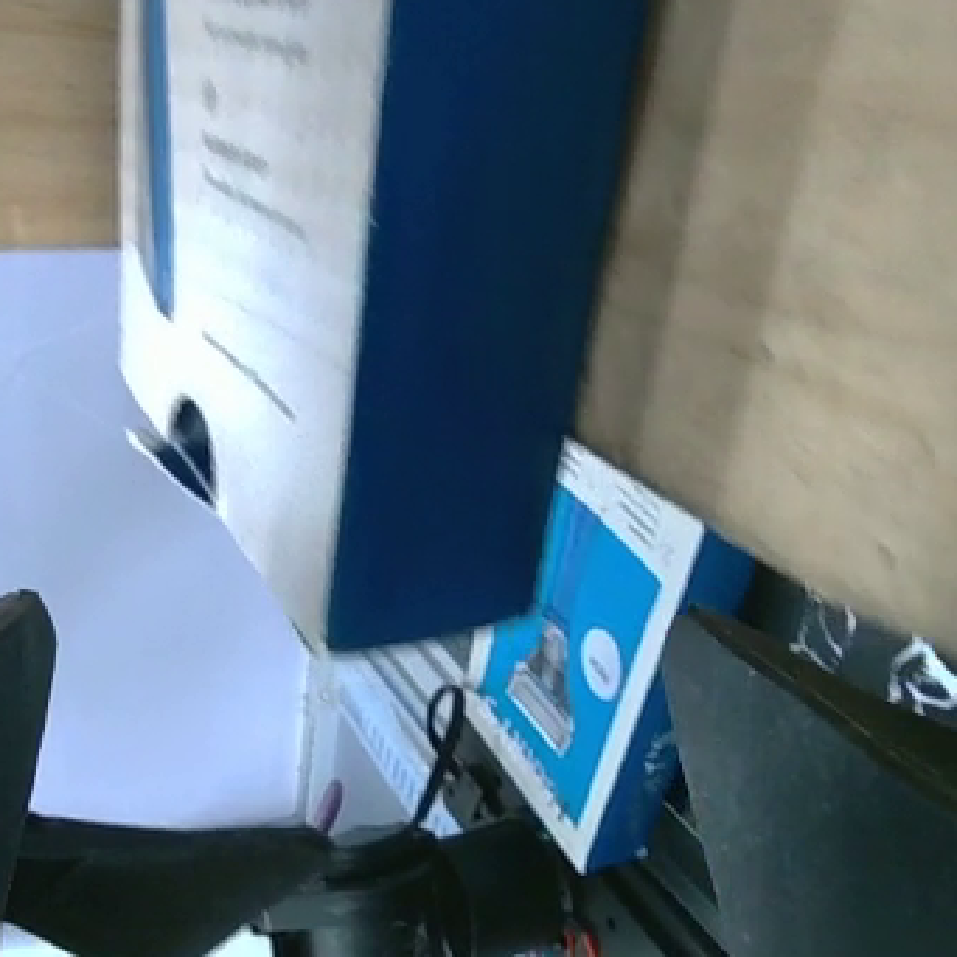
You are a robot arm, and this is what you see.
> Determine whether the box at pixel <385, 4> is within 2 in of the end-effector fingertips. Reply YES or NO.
NO
